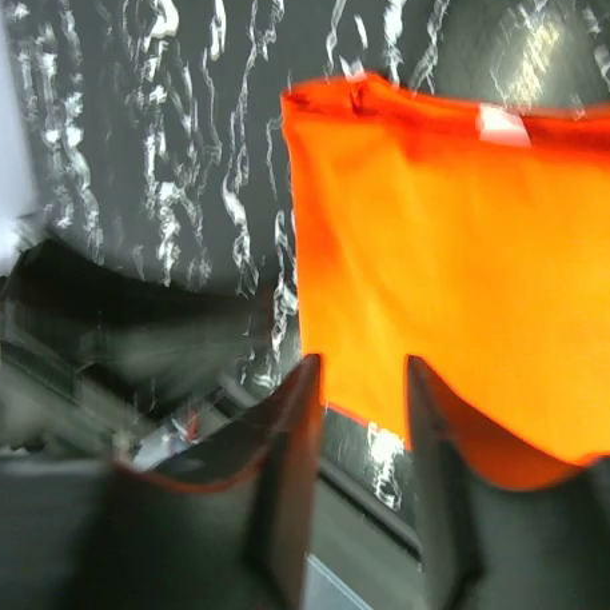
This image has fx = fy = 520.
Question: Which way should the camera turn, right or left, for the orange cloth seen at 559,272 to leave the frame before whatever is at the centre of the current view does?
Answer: left

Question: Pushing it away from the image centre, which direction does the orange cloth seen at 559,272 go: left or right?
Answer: right

